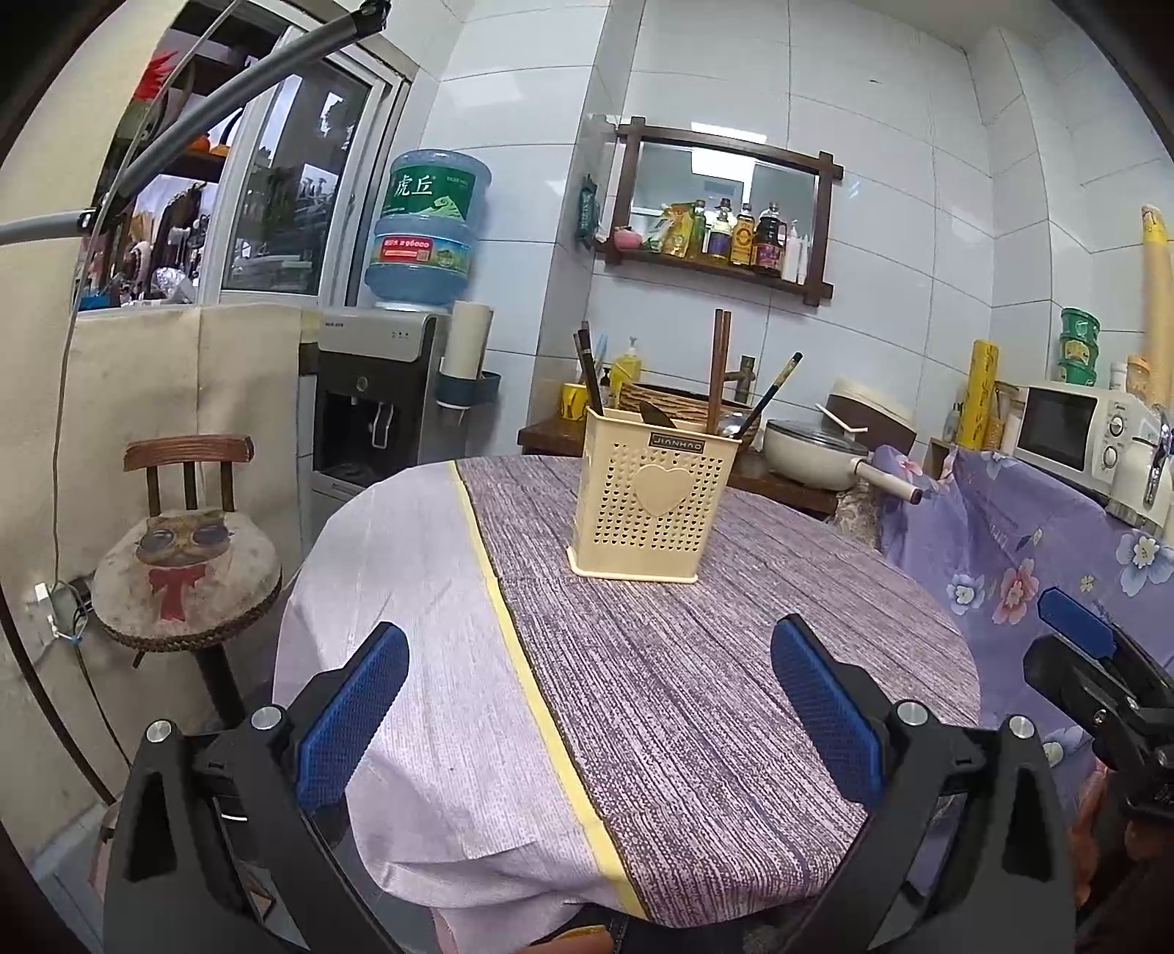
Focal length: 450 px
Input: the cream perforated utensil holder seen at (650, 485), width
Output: roughly 13.4 cm
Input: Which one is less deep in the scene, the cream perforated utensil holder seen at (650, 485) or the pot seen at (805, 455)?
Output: The cream perforated utensil holder is nearer the lens.
